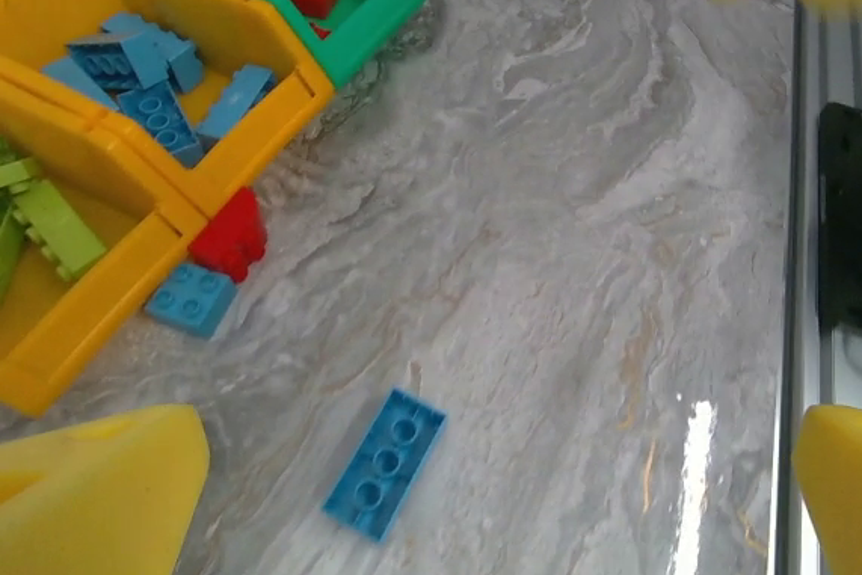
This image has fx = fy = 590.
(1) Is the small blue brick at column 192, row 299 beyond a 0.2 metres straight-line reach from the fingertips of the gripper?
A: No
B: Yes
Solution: B
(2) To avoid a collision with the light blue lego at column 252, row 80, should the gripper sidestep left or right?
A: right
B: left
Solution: A
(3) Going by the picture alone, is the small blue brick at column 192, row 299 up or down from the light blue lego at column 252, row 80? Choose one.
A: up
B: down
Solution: B
